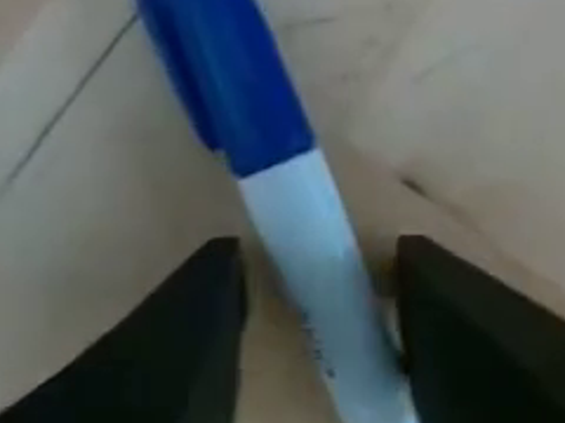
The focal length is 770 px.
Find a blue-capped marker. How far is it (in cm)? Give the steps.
Position in the image: (203, 19)
Edge pixels: (255, 226), (336, 189)
Span in the image = √((336 − 255)² + (226 − 189)²) = 89 px
True span ≈ 1.1 cm
Depth = focal length × true span / span in the image = 770 × 1.1 / 89 = 9.5 cm
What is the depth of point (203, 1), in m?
0.09
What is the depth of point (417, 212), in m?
0.10
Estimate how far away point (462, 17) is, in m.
0.11
